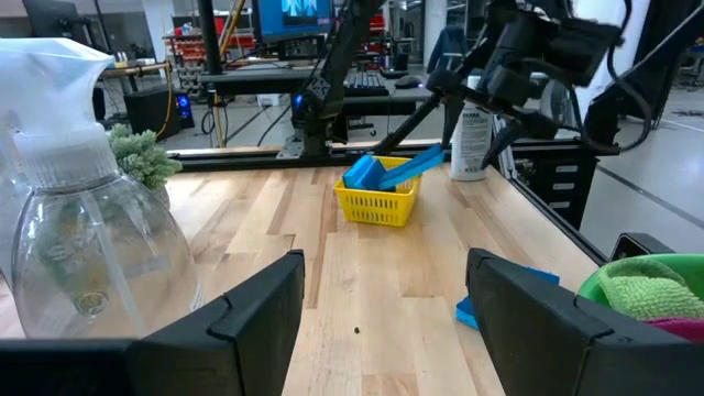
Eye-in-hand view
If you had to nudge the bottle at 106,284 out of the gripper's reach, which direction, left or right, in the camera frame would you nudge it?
left
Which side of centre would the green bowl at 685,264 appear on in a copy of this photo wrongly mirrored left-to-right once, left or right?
left
